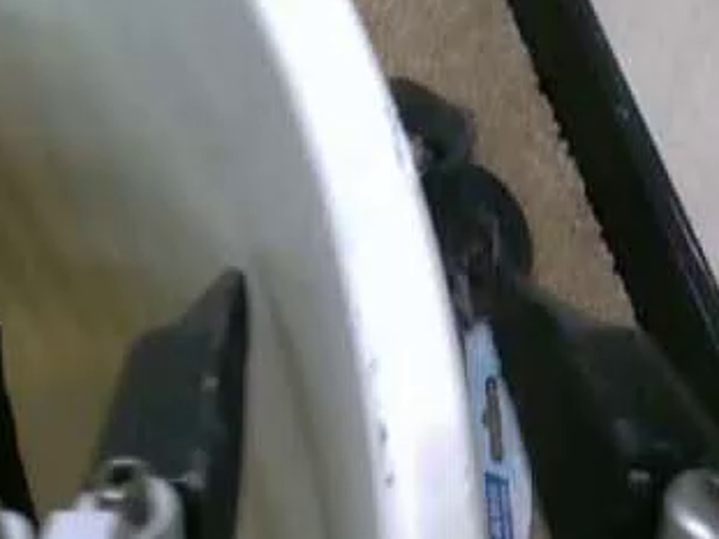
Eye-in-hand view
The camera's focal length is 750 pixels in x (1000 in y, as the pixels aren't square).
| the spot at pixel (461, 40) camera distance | 0.394 metres |
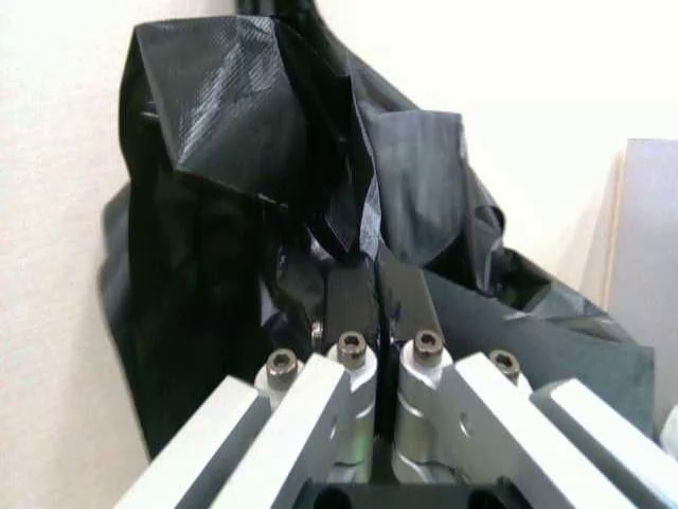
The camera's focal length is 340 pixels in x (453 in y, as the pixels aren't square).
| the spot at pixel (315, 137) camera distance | 0.159 metres |
